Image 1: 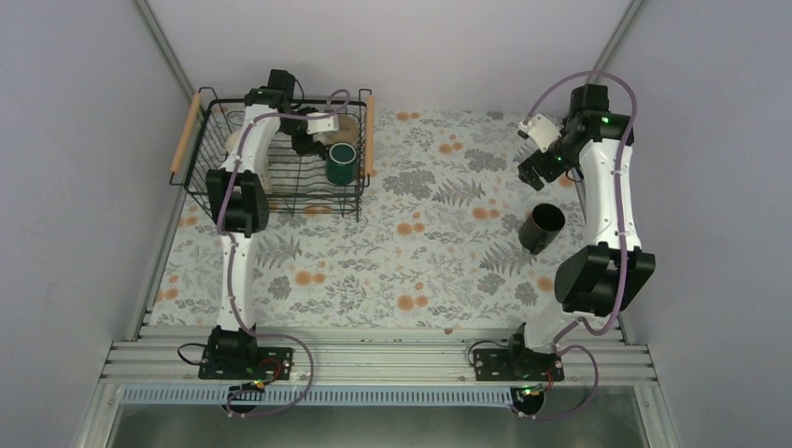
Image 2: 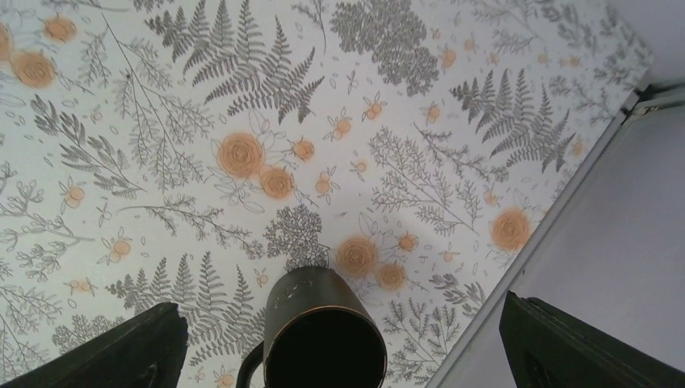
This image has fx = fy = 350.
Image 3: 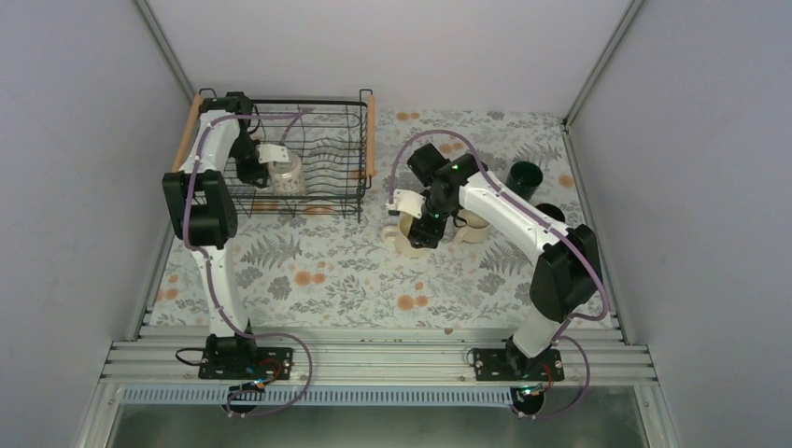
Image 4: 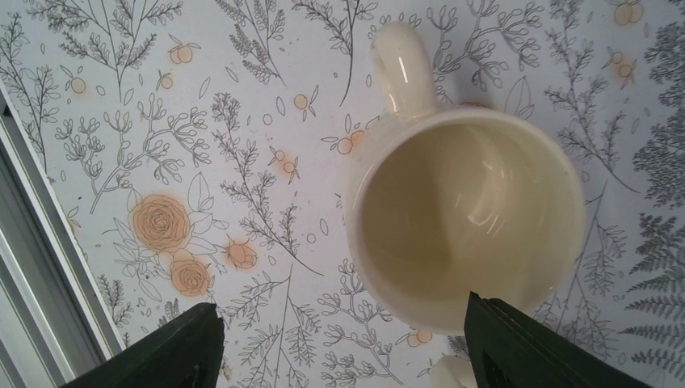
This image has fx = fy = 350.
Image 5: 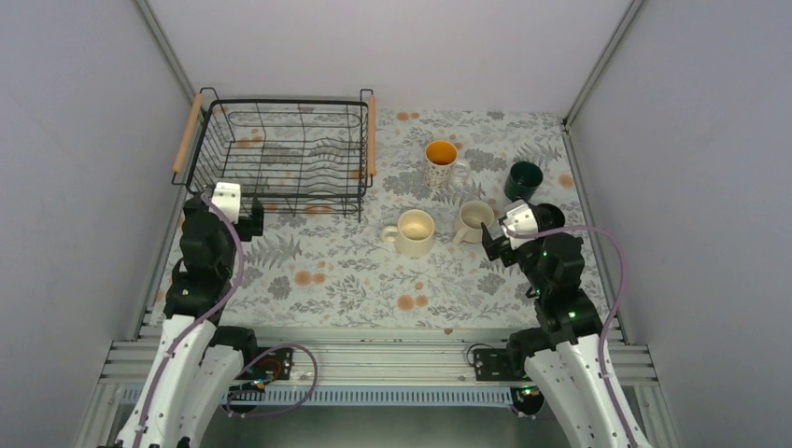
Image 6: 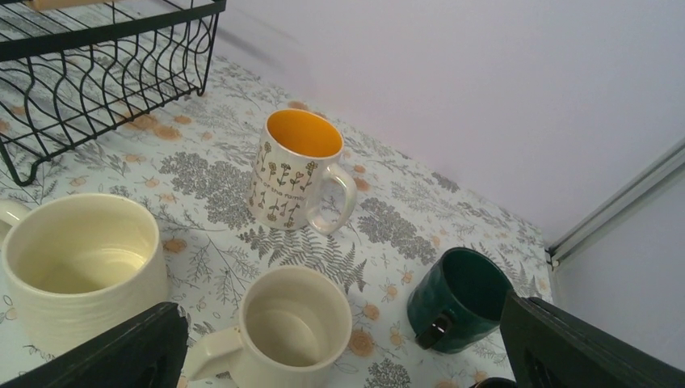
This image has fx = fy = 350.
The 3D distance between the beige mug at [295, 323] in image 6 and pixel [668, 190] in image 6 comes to 55.2 centimeters.
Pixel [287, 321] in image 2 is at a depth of 22.3 centimeters.
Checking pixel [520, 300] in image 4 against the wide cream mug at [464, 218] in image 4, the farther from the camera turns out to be the wide cream mug at [464, 218] in image 4.
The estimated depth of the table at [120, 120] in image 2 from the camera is 29.4 centimeters.
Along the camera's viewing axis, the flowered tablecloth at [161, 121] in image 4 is 21.2 centimeters out.
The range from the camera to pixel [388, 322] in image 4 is 23.5 centimeters.
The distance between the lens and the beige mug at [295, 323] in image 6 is 34.0 centimeters.
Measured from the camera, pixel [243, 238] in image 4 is 22.6 centimeters away.
